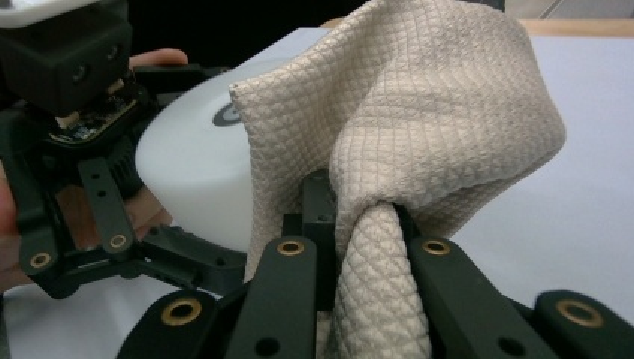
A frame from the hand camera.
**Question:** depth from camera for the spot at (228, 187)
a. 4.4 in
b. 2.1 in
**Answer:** a. 4.4 in

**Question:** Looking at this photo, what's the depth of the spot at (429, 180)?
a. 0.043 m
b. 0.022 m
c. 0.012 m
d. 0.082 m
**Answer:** d. 0.082 m

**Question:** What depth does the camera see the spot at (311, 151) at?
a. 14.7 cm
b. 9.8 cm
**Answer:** b. 9.8 cm

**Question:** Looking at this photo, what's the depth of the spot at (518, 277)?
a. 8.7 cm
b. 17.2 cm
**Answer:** b. 17.2 cm

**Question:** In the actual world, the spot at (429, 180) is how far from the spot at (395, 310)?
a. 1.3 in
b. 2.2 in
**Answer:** a. 1.3 in

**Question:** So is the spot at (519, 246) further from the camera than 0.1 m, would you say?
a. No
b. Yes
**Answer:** b. Yes

